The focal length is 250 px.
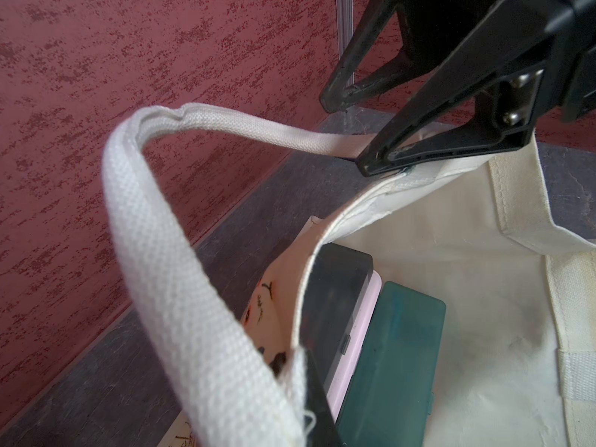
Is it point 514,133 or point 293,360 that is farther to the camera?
point 514,133

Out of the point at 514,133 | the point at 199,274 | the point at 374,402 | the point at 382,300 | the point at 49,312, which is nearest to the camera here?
the point at 199,274

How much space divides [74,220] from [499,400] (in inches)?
23.27

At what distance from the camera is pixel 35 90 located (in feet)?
0.989

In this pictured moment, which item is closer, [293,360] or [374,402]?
[293,360]

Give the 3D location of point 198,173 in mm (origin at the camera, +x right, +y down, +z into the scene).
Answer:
(-210, -98, 527)

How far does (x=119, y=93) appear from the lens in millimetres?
368

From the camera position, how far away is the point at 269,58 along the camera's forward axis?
563 mm

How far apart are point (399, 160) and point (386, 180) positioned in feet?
0.044

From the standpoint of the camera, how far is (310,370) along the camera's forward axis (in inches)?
2.88

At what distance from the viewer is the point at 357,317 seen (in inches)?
10.89

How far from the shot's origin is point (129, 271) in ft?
0.209

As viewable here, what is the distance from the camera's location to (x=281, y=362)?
78 mm

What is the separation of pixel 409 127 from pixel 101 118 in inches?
17.14

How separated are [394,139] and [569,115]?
0.080 m

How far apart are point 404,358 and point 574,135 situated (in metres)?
0.674

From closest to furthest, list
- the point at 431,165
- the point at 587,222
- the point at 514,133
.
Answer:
1. the point at 514,133
2. the point at 431,165
3. the point at 587,222

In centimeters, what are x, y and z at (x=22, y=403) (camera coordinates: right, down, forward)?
(-47.5, 29.0, 42.1)

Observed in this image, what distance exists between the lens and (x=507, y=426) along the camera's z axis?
252mm

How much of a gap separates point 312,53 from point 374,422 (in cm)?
73.8

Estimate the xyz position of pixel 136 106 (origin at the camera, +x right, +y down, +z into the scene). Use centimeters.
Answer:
(-25.6, -17.5, 39.3)

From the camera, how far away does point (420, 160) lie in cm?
12.9

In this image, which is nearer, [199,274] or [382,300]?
[199,274]
